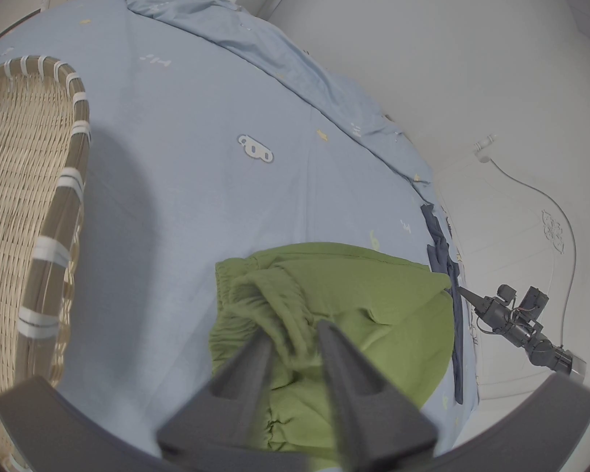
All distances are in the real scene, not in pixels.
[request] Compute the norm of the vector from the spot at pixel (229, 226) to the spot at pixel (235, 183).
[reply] Around 50 millimetres
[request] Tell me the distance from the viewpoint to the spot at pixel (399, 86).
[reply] Around 1046 millimetres
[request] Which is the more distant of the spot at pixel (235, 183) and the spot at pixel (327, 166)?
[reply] The spot at pixel (327, 166)
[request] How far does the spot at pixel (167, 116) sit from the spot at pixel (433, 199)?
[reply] Around 954 millimetres
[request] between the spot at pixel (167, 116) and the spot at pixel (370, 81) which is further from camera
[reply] The spot at pixel (370, 81)
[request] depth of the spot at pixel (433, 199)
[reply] Around 722 millimetres
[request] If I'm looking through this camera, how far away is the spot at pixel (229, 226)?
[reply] Around 164 millimetres
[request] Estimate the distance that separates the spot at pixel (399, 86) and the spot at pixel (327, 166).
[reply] Around 1432 millimetres
